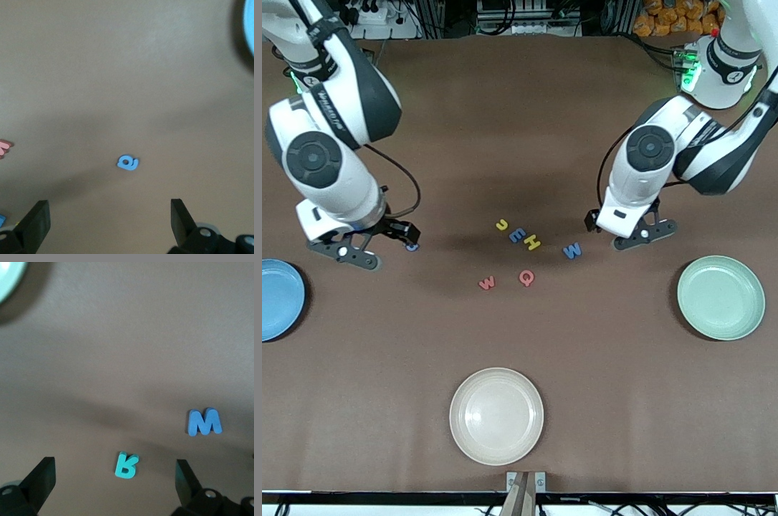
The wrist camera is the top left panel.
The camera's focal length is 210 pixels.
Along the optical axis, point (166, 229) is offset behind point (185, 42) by 0.072 m.
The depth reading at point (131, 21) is 0.310 m.
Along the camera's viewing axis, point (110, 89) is 0.329 m out.
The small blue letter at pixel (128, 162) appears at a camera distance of 0.356 m.
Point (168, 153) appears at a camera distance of 0.362 m.
